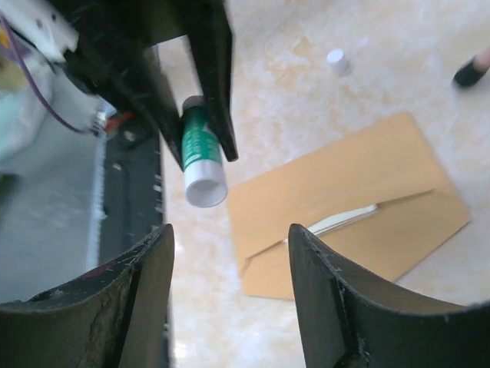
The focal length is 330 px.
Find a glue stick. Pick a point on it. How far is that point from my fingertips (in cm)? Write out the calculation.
Where the fingertips would meet: pixel (231, 231), depth: about 14.9 cm
Glue stick: pixel (205, 183), depth: about 14.4 cm
Forward = object depth - fingertip depth = 14.4 - 14.9 = -0.5 cm
Right of the fingertips: about -1.1 cm
Down from the fingertips: about -2.2 cm
Distance = sqrt(forward^2 + right^2 + down^2) = sqrt((-0.5)^2 + (-1.1)^2 + (-2.2)^2) = 2.5 cm
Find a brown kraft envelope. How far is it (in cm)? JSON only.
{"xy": [377, 167], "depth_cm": 32.9}
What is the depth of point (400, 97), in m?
0.348
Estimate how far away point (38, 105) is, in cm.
75.6
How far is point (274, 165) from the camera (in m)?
0.391
